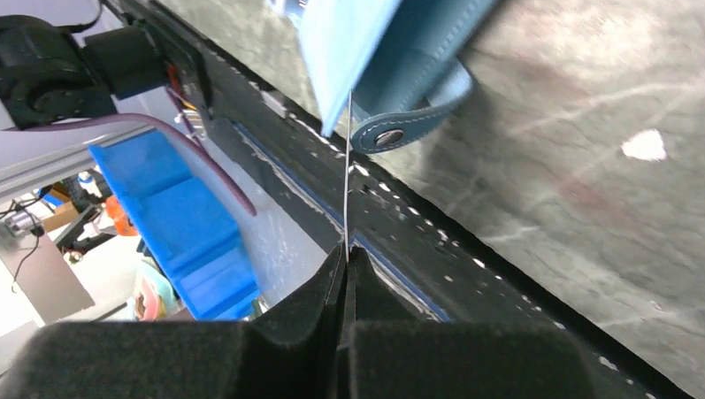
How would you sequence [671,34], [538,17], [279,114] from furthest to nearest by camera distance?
[279,114] > [538,17] > [671,34]

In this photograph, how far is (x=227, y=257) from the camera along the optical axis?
1.895 feet

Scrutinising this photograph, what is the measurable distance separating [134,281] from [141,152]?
300.2 cm

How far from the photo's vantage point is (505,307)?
0.18 metres

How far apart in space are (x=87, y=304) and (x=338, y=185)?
951 millimetres

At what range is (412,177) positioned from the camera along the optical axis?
0.19m

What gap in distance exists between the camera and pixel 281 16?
211mm

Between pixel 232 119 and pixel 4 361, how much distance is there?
11.776 ft

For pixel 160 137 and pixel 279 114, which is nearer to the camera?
pixel 279 114

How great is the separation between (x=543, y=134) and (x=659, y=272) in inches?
2.14

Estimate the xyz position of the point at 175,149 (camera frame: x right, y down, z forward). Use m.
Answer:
(-0.295, -0.083, 0.649)

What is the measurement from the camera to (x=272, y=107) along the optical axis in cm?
27.5

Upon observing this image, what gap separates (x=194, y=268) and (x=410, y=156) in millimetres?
447

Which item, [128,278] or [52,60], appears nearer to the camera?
[52,60]

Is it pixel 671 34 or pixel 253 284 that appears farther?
pixel 253 284

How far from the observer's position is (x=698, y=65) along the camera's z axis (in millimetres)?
84

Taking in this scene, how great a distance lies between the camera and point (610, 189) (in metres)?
0.11

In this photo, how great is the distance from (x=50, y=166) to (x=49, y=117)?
15.31 inches

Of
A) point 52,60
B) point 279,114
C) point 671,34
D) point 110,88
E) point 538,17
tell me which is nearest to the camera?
point 671,34

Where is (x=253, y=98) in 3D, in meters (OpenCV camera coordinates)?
(-0.075, -0.077, 0.295)

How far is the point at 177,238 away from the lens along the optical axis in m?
0.54

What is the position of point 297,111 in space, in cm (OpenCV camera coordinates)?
(-3.6, -5.7, 25.3)

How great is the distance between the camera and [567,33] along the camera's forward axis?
0.335 ft
